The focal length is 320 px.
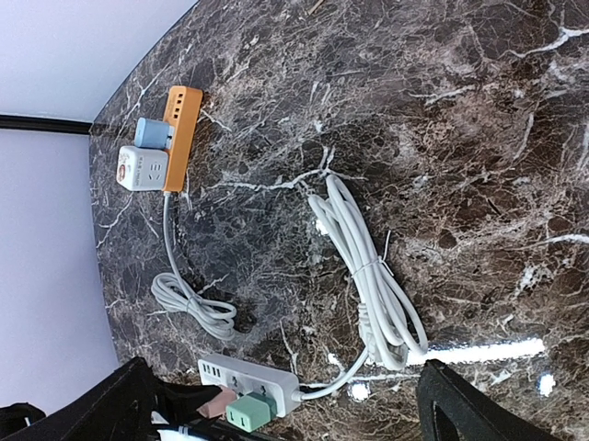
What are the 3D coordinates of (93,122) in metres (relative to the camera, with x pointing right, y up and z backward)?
(-0.548, 0.281, -0.753)

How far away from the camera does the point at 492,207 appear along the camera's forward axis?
0.711ft

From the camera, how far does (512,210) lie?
8.14 inches

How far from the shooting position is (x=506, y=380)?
20.4cm

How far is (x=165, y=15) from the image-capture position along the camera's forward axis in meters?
0.481

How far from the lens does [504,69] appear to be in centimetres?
19.9

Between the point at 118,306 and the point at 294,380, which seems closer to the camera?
the point at 294,380

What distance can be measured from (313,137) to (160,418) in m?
0.325

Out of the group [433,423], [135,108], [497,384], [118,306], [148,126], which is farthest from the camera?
[118,306]

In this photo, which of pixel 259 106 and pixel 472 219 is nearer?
pixel 472 219

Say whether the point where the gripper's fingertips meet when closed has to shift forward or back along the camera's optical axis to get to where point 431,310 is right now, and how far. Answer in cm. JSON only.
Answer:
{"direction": "forward", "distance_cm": 15.7}

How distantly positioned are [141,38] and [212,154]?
1.188 feet

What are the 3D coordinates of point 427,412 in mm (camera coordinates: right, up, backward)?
(47, -63, -84)

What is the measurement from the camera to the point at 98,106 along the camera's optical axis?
2.357ft

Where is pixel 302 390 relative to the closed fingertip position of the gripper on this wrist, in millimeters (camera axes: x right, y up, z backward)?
(19, -151, -246)

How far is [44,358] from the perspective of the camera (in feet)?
1.935

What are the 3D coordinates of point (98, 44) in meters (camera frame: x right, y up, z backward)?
(-0.385, 0.365, -0.500)

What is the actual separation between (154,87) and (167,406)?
0.525 m

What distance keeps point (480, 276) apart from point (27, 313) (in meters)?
0.913

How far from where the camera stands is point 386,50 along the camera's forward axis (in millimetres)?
263

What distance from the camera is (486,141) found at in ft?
0.711

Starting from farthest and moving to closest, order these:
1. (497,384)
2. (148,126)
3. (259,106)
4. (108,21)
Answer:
(108,21), (148,126), (259,106), (497,384)

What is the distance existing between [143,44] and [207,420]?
26.84 inches

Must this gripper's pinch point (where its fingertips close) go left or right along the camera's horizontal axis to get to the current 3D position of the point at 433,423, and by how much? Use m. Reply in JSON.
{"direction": "right", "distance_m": 0.047}

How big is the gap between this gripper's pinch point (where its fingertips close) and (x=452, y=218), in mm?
208

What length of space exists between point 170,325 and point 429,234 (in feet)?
1.474

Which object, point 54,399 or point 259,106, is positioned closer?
point 259,106
